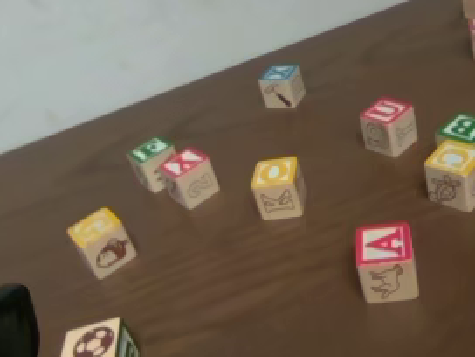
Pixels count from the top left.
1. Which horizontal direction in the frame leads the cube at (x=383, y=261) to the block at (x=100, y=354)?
left
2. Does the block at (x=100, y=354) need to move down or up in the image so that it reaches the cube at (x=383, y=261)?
up
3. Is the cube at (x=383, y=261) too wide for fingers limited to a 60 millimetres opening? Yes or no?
no
